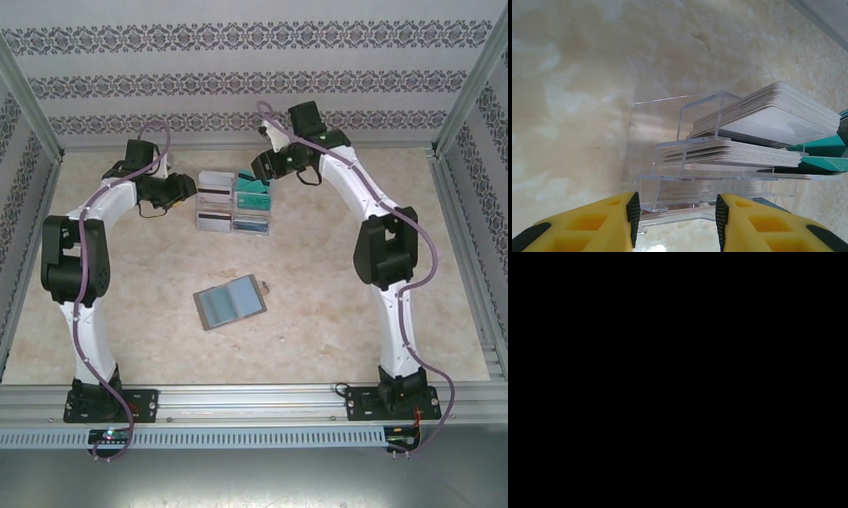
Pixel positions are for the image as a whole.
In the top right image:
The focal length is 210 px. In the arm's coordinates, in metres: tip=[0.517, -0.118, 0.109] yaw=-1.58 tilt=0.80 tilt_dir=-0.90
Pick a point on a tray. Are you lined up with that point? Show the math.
Tray: pixel (660, 120)
Going straight down, the gripper lands at: (607, 171)
Offset right in the picture ≈ 0.048 m
Offset up in the picture ≈ 0.042 m
Picture right, in the arm's axes = (cos(yaw), sin(yaw)) = (cos(-1.58), sin(-1.58)) = (-0.009, -1.000)
Picture up, in the arm's axes = (-sin(yaw), cos(yaw)) = (1.000, -0.009)
Move = offset right × picture right + offset up × picture up = 0.048 × (-0.009, -1.000) + 0.042 × (1.000, -0.009) = (0.042, -0.048) m
Goal = tip + move = (0.517, -0.118) + (0.042, -0.048) = (0.559, -0.166) m
Length of the move = √(0.042² + (-0.048)²) = 0.064 m
Lined up (within 0.02 m)? 0.064 ≥ 0.02, so no
